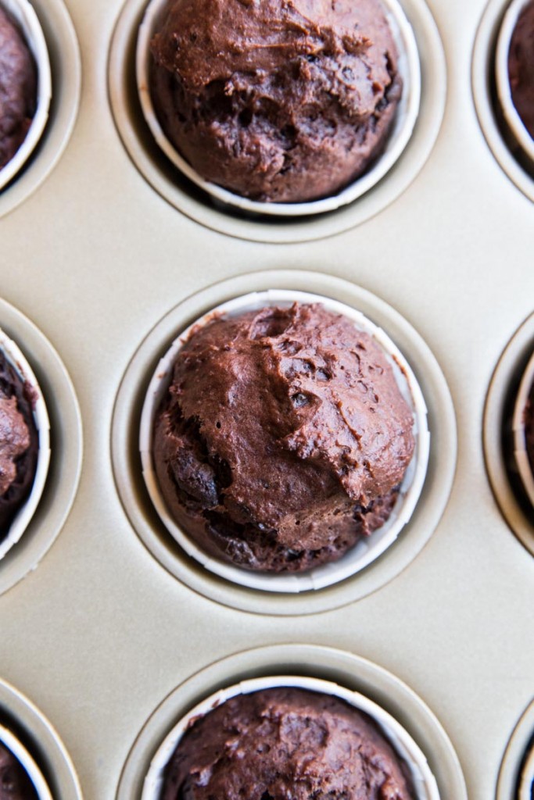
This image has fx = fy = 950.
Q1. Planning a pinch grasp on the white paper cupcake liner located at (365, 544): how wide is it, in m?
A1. 0.066 m

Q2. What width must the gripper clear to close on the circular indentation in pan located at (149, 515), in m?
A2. 0.078 m

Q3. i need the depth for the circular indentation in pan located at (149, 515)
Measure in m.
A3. 0.215 m

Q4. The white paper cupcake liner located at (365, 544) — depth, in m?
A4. 0.213 m

